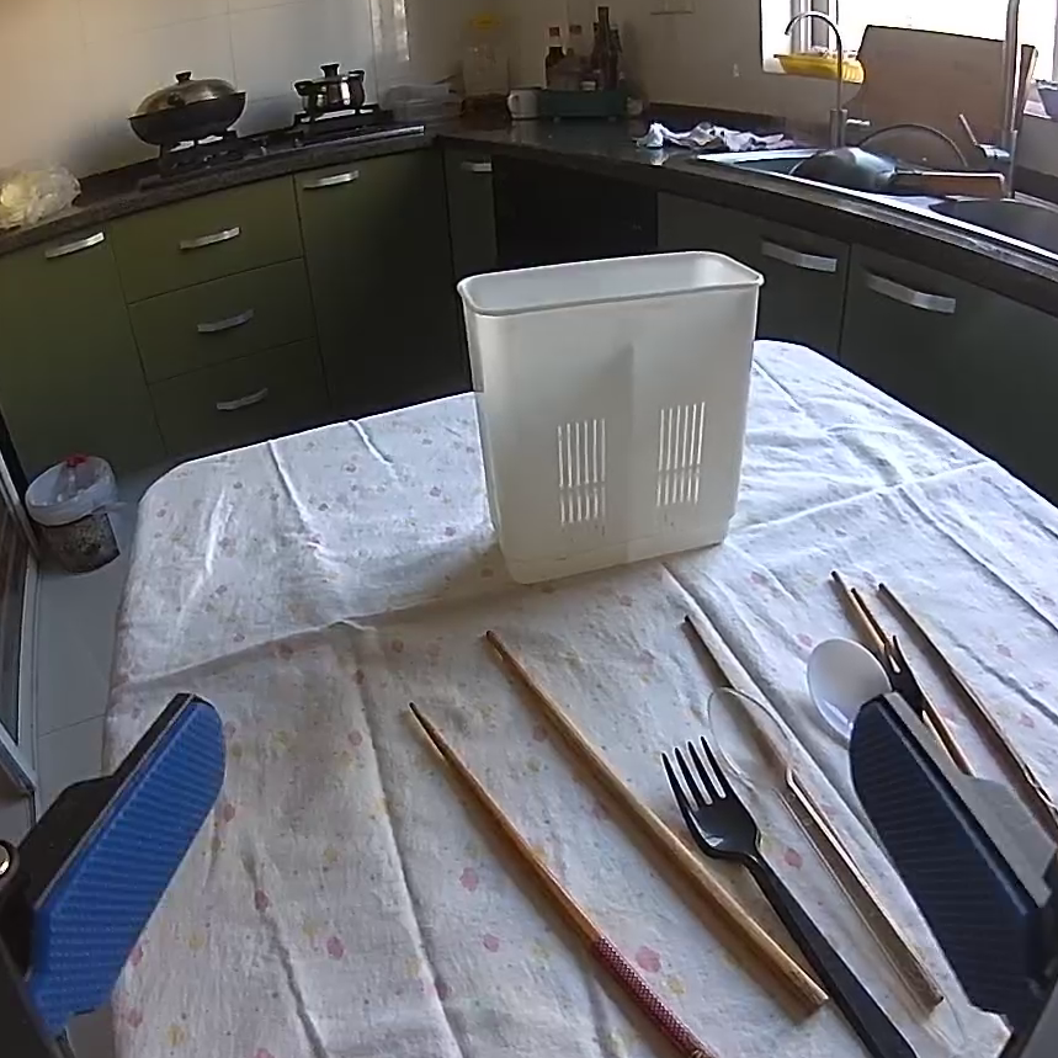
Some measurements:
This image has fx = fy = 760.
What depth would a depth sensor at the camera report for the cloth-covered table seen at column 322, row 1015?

~0.215 metres.

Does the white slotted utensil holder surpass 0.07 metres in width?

Yes.

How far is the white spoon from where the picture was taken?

~0.327 metres.

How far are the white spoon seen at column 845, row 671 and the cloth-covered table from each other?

~0.268 metres.

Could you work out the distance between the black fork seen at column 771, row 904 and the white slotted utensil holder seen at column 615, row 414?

~0.234 metres.

